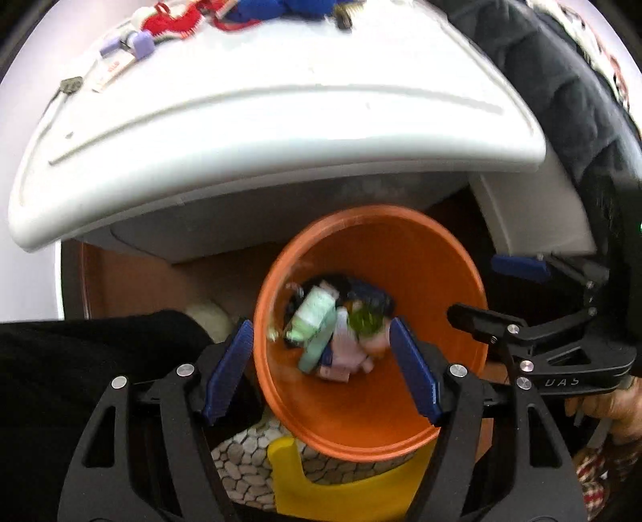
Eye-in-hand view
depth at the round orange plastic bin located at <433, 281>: 285mm.
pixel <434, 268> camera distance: 270mm.
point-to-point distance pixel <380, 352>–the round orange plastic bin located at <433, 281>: 152mm.
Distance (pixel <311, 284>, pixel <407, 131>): 305mm.
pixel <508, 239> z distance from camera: 411mm.
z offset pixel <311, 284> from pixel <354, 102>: 266mm.
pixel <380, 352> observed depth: 366mm.
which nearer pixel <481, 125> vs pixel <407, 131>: Pixel <407, 131>.
